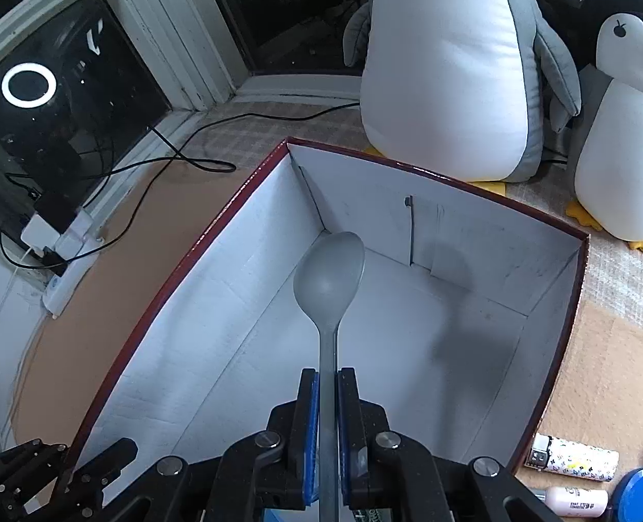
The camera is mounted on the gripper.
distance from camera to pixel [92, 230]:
37.9 centimetres
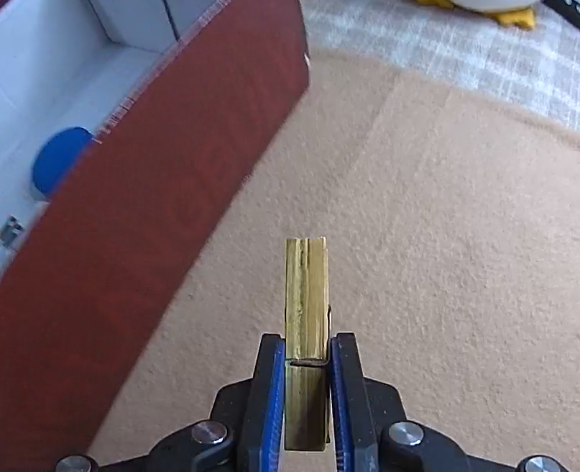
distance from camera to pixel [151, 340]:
20.7 centimetres
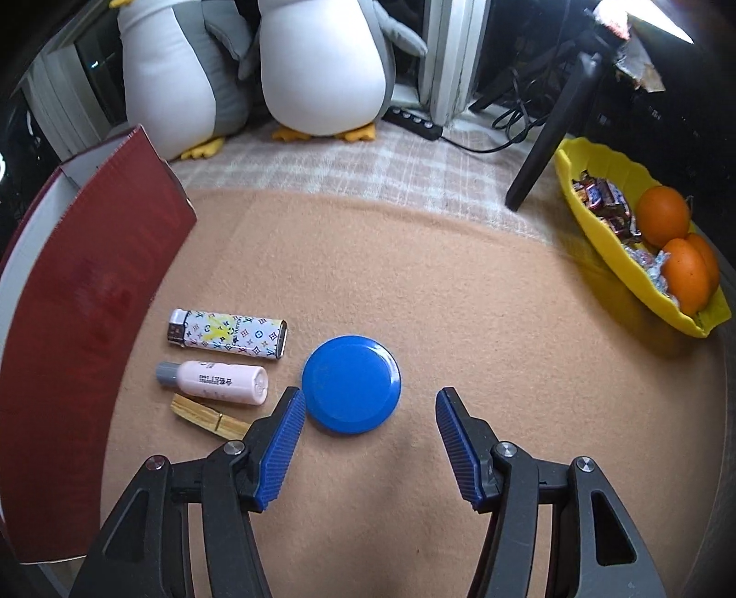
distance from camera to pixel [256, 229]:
18.7 centimetres
